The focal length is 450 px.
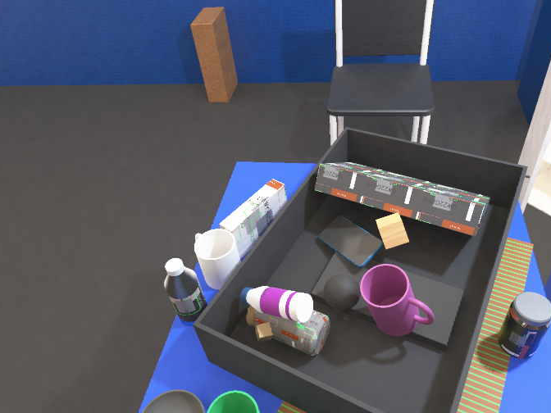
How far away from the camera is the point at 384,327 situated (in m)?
0.756

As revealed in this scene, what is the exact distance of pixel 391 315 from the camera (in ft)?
2.330

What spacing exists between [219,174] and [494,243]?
1.661 metres

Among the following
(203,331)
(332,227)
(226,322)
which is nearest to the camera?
(203,331)

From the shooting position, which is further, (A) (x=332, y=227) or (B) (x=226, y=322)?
(A) (x=332, y=227)

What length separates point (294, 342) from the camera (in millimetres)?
765

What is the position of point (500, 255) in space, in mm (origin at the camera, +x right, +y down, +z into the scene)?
(379, 82, 757)

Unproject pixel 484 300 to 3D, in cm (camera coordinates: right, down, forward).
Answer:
(32.6, 14.6, 69.8)

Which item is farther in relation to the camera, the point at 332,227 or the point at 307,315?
the point at 332,227

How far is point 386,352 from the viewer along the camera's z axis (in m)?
0.779

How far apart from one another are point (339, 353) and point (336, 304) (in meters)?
0.085

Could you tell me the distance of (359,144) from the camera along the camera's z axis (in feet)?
3.564

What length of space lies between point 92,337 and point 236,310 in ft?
3.781

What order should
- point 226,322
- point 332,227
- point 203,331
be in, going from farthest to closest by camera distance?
point 332,227 → point 226,322 → point 203,331

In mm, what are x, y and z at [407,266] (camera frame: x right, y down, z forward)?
(265, 121, 907)

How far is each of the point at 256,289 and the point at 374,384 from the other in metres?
0.249

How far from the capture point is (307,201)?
983mm

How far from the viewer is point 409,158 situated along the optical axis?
103.7cm

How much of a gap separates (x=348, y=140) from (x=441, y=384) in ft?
1.927

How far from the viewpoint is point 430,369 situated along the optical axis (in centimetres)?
74.8

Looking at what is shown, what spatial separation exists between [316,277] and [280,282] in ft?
0.241

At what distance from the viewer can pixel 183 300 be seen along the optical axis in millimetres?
813
